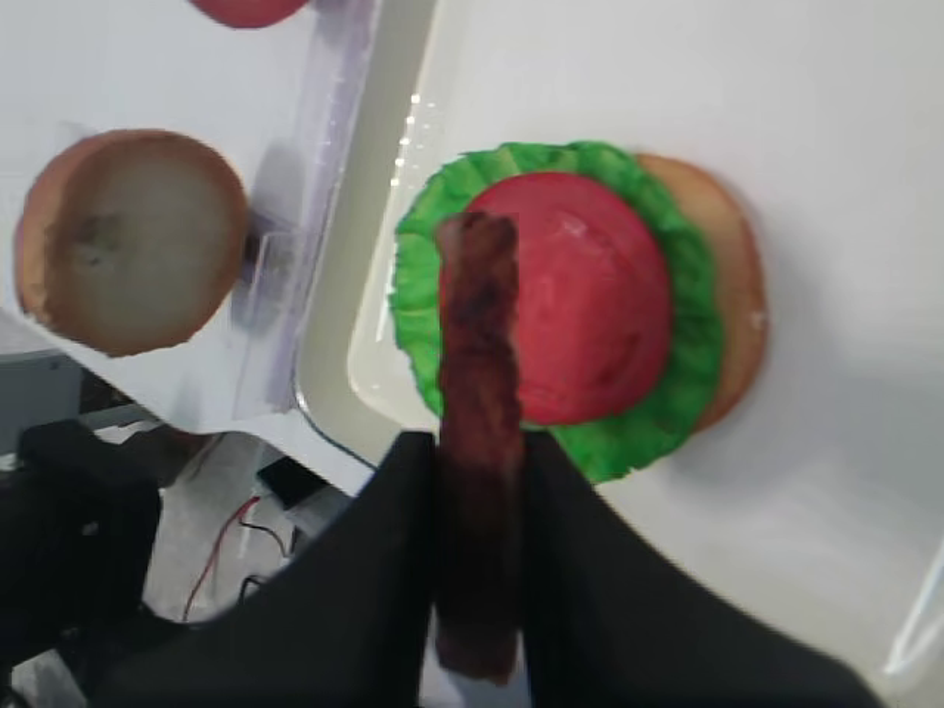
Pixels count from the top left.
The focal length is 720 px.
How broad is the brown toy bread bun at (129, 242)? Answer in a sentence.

I'd put it at 3.6 in.

